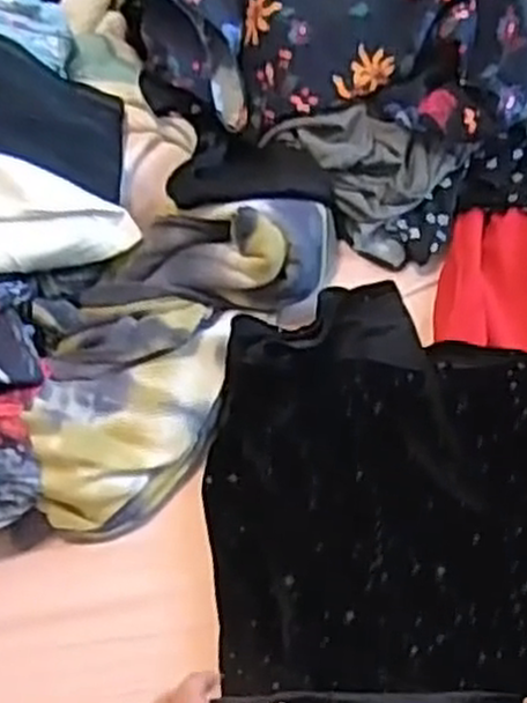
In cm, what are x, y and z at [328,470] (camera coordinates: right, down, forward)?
(5.3, 9.6, 69.3)

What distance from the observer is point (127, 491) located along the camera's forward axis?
69.9 cm

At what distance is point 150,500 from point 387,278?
305 mm

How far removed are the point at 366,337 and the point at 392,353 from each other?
0.087 ft

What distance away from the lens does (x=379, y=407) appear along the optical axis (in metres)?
0.73

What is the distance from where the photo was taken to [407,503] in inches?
26.56

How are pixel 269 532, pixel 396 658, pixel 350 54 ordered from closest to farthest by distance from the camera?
pixel 396 658, pixel 269 532, pixel 350 54

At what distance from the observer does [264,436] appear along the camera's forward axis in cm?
71.5

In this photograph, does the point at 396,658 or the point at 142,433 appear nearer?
the point at 396,658

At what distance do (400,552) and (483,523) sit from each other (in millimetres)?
71

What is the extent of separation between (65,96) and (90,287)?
15.4 cm

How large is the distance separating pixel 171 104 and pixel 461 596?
50.3cm

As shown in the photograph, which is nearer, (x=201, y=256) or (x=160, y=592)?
(x=160, y=592)

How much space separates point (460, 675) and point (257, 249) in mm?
385

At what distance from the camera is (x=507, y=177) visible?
0.84 metres

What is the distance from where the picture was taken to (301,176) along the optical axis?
82.4 cm

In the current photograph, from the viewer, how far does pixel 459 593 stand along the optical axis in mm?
622

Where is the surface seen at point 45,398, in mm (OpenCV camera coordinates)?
(-171, 42, 726)

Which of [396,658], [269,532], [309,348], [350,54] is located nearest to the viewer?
[396,658]

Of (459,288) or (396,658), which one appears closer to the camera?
(396,658)

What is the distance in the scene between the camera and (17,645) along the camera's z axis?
673 millimetres

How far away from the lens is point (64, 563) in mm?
695

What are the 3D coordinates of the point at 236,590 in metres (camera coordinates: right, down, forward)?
(-0.022, 0.183, 0.646)
